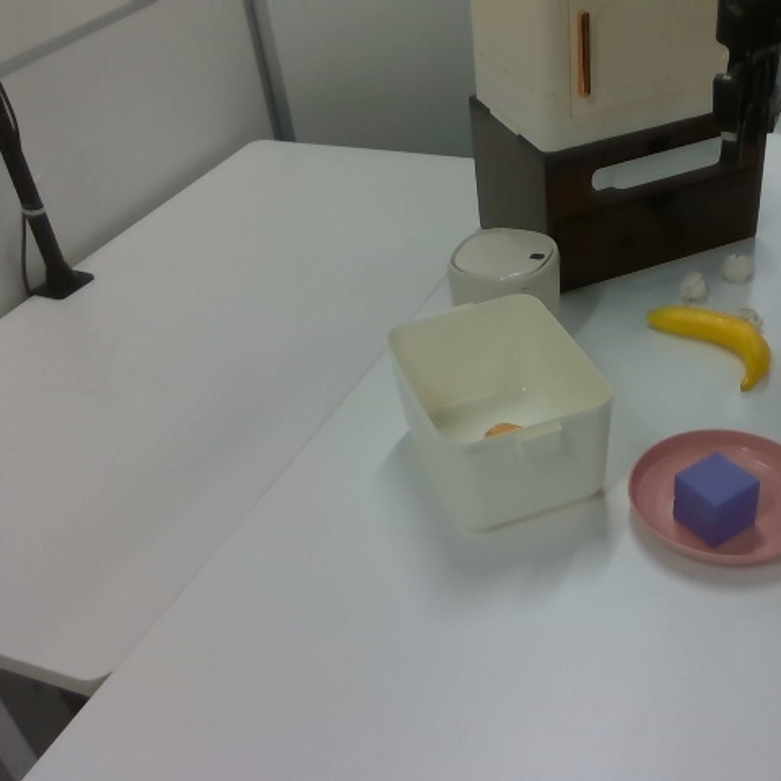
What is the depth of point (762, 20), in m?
1.022
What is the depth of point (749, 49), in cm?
104.0
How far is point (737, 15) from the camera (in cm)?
102.7
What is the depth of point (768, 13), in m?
1.019
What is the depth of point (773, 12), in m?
1.020
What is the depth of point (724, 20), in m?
1.040
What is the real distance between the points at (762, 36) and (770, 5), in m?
0.031
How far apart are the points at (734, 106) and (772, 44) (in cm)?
7.3
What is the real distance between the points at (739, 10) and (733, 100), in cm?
8.9
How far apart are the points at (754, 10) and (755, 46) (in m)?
0.037
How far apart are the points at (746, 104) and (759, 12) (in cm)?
9.7
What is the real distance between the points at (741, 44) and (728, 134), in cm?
9.6
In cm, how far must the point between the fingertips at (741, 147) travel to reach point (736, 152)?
4.0
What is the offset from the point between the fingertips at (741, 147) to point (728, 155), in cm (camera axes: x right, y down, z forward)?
-2.3, 1.8, -3.5
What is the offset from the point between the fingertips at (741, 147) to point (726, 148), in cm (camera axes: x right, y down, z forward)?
-2.5, 1.1, -3.7
